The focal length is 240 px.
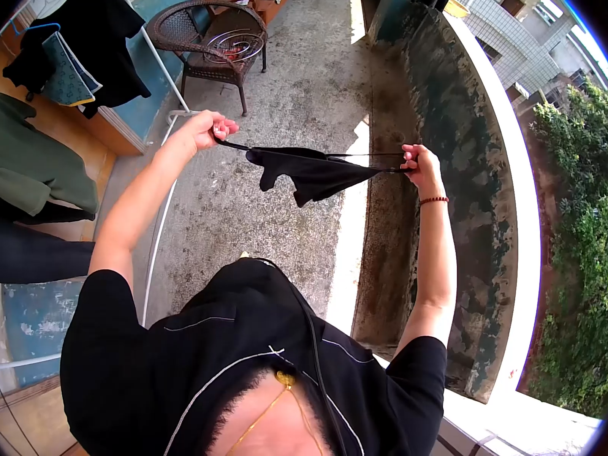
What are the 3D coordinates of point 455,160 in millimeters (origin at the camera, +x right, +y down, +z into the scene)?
(845, -382, 1070)

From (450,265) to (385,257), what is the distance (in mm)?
1190

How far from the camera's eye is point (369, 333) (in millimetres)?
1357

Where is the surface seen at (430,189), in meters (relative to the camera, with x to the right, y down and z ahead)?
(0.225, -0.071, 0.370)

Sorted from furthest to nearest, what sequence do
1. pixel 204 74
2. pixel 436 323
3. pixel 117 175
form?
pixel 117 175, pixel 204 74, pixel 436 323

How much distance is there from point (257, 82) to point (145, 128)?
923mm

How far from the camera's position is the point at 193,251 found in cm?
131.1

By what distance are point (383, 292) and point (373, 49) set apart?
232.1 centimetres

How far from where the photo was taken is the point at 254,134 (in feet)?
4.82

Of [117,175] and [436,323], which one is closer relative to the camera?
[436,323]

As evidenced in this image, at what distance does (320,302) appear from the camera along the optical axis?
135.8cm

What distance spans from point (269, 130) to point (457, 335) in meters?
1.63

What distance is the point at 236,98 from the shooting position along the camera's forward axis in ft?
4.93

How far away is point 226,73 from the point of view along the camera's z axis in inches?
44.30

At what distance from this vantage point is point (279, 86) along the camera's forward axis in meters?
1.59

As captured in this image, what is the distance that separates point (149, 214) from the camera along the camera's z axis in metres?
0.29

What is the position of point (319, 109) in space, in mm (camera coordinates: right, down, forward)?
(125, -892, 1609)

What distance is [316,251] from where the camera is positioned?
141.4 cm

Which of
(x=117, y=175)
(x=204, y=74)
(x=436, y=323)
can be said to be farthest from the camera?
(x=117, y=175)

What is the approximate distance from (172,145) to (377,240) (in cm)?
137.1

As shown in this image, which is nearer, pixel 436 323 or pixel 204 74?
pixel 436 323

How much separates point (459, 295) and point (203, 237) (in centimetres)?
143.4

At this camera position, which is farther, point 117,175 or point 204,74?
point 117,175
